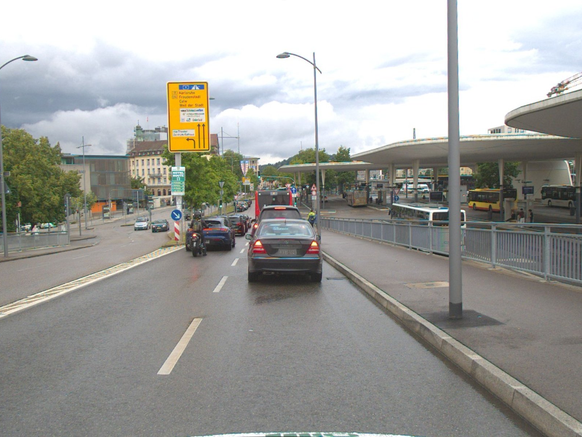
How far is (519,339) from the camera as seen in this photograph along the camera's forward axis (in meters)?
6.33

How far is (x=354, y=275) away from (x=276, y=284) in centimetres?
201

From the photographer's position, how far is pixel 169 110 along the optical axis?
107 feet

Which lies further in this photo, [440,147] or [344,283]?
[440,147]

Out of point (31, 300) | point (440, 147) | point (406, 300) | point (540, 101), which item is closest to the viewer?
point (406, 300)

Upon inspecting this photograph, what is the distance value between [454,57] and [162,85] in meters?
26.9

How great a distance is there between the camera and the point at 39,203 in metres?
58.8

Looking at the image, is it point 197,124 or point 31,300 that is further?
point 197,124

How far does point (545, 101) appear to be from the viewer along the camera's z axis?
21.2 m

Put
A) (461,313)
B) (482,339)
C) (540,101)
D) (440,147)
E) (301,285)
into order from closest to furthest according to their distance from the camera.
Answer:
(482,339), (461,313), (301,285), (540,101), (440,147)

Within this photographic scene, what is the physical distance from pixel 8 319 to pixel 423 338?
5841mm

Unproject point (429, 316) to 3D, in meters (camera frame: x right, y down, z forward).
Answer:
(1.84, 1.24, 7.85)

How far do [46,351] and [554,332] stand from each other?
555 cm

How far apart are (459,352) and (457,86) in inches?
126

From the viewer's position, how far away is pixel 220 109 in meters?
32.6

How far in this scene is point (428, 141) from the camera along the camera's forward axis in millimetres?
42324

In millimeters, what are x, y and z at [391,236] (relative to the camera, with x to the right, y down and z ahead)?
(4081, 695, 23953)

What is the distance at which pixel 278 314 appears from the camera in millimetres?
9028

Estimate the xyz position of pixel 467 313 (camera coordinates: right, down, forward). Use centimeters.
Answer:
(233, 119, 780)

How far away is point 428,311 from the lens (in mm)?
8122

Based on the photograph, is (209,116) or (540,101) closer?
(540,101)

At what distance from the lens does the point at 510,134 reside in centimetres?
3977

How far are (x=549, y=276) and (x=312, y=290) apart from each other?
4.40m
